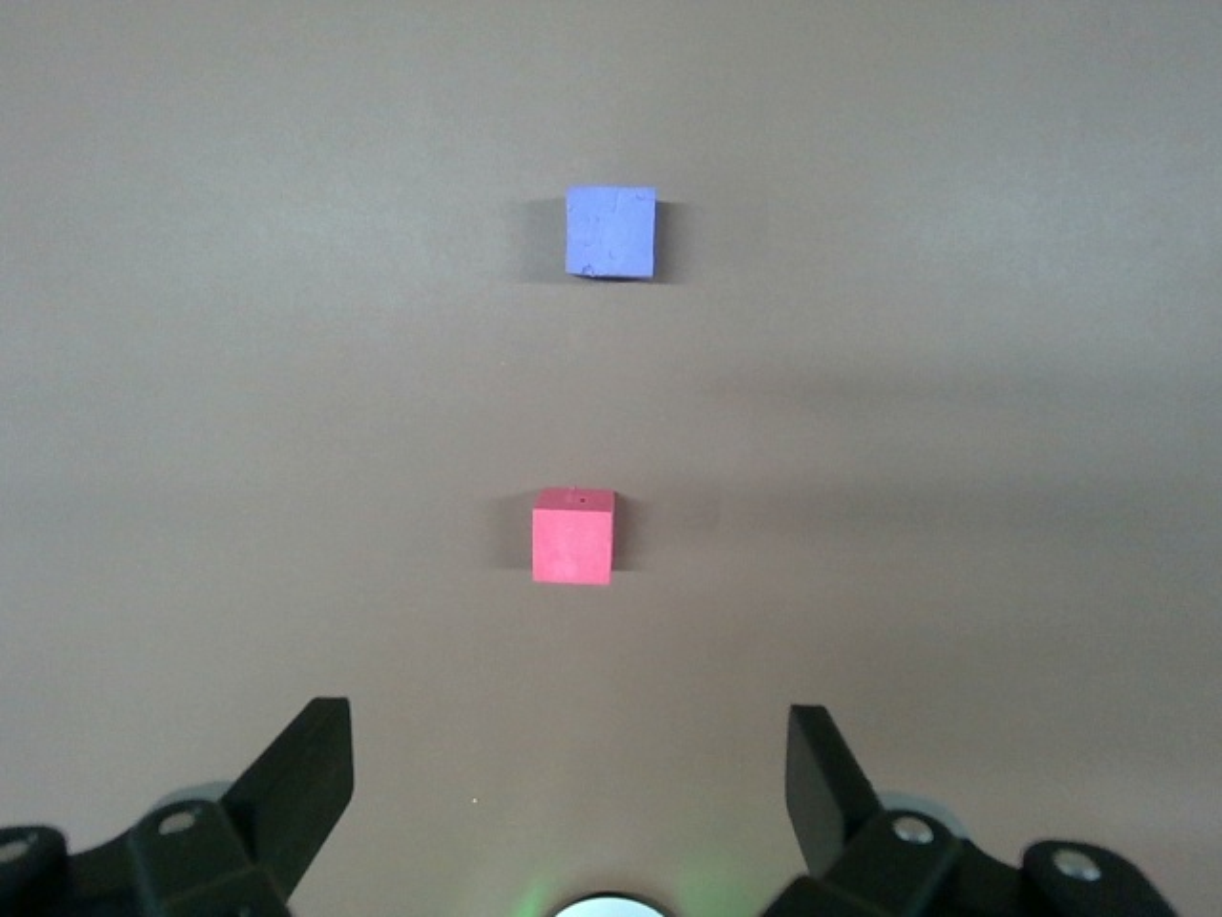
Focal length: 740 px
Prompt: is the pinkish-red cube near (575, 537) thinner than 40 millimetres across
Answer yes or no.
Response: No

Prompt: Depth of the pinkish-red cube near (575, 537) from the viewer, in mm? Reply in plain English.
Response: It's 562 millimetres away.

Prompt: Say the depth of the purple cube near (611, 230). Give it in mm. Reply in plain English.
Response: 511 millimetres from the camera.

